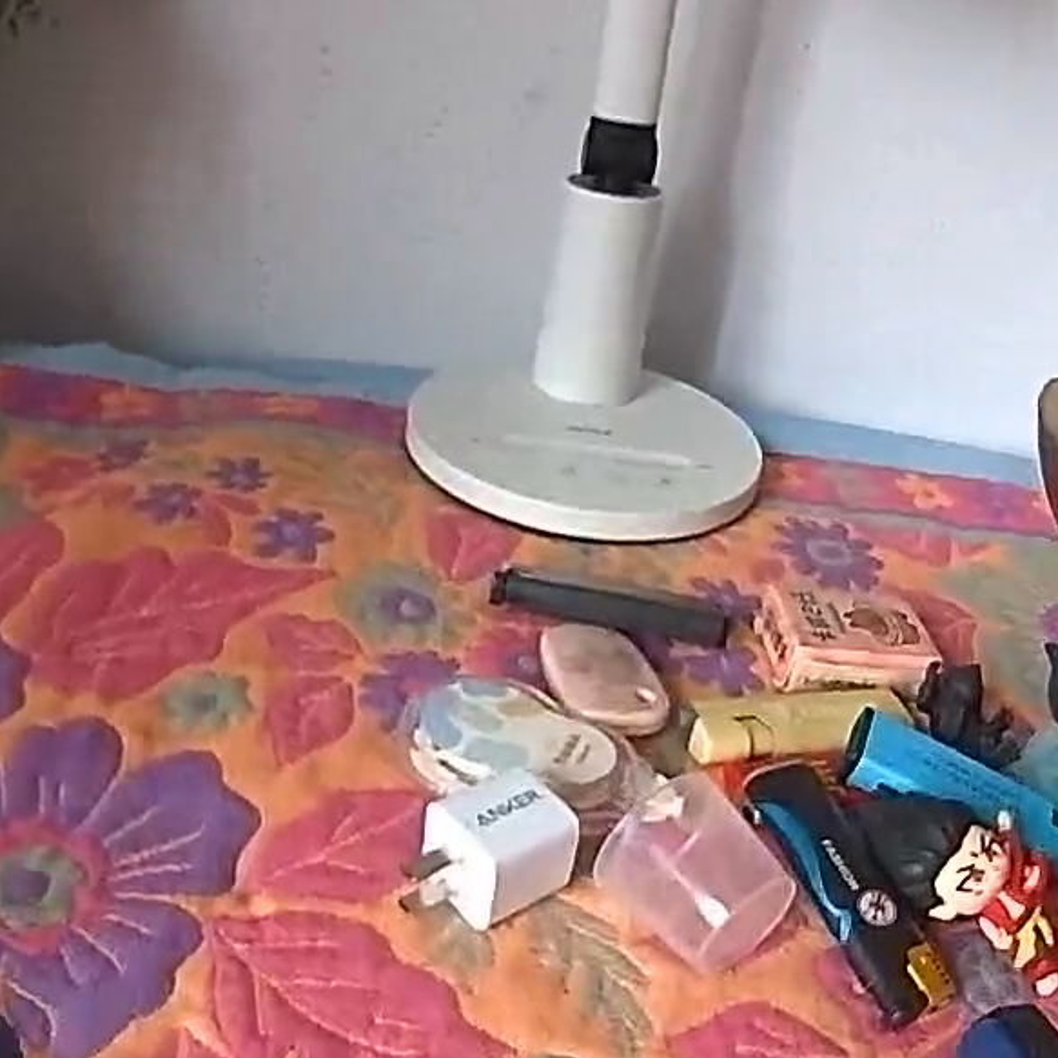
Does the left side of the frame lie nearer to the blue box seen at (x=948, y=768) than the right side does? no
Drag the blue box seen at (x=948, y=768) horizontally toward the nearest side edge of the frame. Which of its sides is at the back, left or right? left
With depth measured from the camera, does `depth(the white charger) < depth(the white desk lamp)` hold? yes
